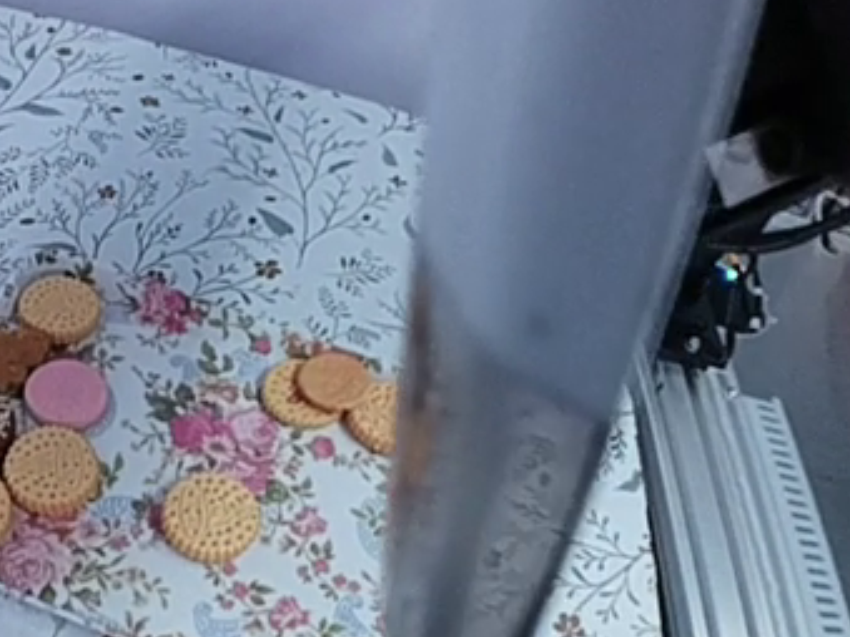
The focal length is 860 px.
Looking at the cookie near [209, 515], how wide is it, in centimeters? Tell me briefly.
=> Best guess: 4.5 centimetres.
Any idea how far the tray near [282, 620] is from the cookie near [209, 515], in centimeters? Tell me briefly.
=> approx 6.0 centimetres
